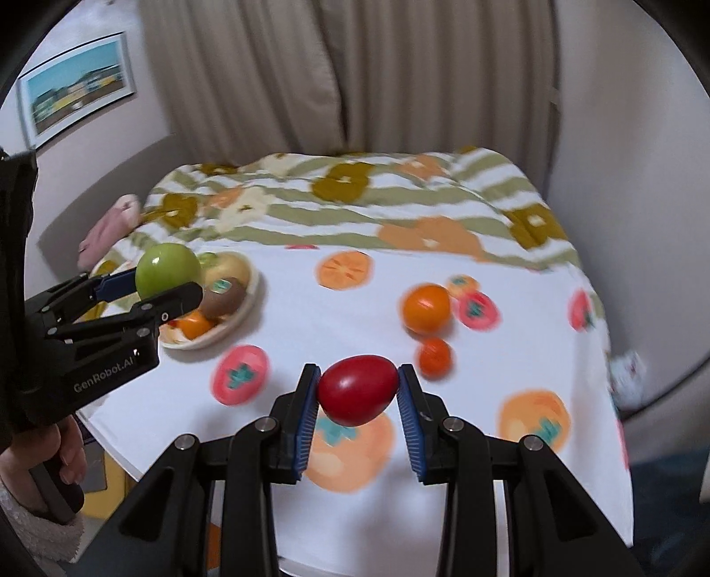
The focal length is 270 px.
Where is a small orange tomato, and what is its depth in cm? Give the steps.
Position in the image: (435, 355)
Edge pixels: (434, 337), (434, 380)
Size in pixels = 380 - 337 = 43 px
True size ≈ 4.4 cm
Depth = focal length · true size / size in pixels = 270 · 4.4 / 43 = 27.6 cm
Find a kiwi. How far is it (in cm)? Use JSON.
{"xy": [224, 298], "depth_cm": 29.5}
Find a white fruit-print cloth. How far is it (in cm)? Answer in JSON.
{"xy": [311, 320], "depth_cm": 34.1}
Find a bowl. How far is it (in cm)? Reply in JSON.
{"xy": [249, 295], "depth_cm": 34.0}
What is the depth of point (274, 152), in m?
1.274
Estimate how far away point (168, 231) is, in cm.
91.2
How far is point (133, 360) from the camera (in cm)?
9.3
